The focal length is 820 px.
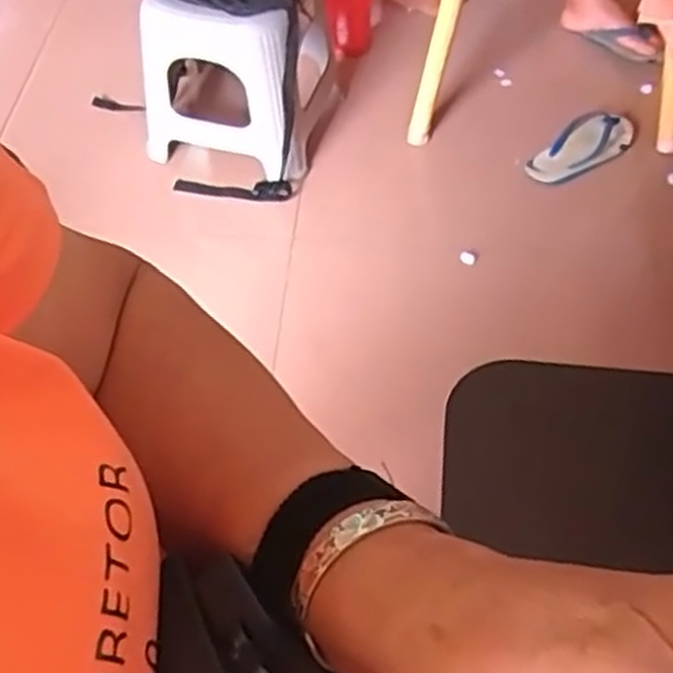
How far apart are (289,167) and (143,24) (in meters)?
0.35

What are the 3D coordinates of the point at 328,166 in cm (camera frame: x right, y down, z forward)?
(-1.5, -32.7, 156.3)

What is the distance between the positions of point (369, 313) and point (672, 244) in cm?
53.4

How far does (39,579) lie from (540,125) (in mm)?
1536

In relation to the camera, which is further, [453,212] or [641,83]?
[641,83]

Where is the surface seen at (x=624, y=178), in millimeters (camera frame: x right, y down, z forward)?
(533, -292, 1522)

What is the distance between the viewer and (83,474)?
223mm

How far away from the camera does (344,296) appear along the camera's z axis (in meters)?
1.41

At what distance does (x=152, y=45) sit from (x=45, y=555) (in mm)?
1321

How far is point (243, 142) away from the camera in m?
1.45

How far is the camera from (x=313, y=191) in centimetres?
151.7

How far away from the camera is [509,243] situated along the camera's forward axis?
1443 millimetres

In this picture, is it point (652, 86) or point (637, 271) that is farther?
point (652, 86)

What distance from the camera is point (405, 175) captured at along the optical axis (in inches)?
61.00

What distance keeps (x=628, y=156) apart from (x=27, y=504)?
1.53 metres

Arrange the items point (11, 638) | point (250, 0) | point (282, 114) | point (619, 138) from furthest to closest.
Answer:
1. point (619, 138)
2. point (282, 114)
3. point (250, 0)
4. point (11, 638)

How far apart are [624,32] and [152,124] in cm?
98.6

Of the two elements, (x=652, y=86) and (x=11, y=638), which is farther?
(x=652, y=86)

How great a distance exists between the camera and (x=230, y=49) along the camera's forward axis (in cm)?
132.0

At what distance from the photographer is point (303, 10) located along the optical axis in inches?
53.32

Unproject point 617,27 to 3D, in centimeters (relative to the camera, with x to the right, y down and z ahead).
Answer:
(59.6, -65.6, 174.0)

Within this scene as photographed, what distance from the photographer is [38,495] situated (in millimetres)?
203

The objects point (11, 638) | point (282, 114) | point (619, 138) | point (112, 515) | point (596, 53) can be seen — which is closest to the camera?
point (11, 638)
